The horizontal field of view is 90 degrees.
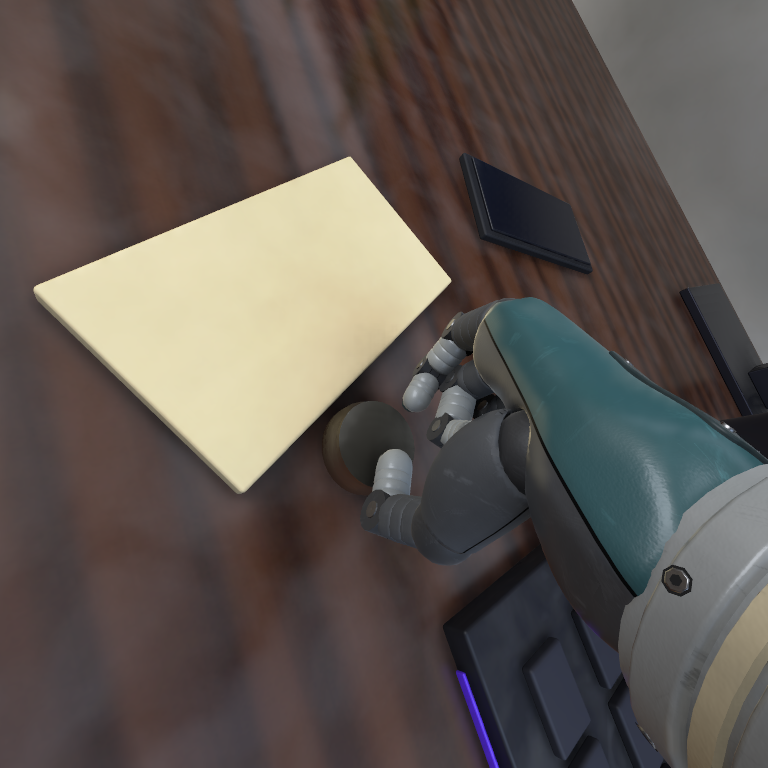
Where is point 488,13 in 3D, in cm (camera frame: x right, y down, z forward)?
(14.3, -50.6, 52.1)

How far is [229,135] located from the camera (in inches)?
8.75

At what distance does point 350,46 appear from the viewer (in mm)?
318

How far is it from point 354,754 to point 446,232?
0.318m

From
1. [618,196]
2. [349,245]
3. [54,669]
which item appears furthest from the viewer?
[618,196]

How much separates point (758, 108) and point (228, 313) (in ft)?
5.388

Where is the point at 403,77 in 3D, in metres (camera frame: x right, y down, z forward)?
(0.018, -0.279, 0.348)

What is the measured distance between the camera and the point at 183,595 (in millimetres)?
143

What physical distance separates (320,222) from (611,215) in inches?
18.94

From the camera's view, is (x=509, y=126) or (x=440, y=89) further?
(x=509, y=126)

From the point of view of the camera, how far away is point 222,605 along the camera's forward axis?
0.148 m

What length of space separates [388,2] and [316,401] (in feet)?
1.422

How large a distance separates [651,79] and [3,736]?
1878mm

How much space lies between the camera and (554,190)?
44.8 centimetres

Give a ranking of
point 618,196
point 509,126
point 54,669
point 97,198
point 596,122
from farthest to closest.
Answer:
point 596,122 → point 618,196 → point 509,126 → point 97,198 → point 54,669

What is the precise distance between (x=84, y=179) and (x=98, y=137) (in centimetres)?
2.7

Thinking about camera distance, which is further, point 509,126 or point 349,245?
point 509,126

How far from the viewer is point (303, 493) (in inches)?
7.04

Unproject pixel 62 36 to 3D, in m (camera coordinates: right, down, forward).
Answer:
(-0.158, -0.171, 0.188)

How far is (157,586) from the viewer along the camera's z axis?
0.140 meters

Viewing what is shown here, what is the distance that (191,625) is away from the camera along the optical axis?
0.141 metres

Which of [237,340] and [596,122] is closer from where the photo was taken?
[237,340]

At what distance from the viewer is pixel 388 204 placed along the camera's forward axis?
0.864 feet
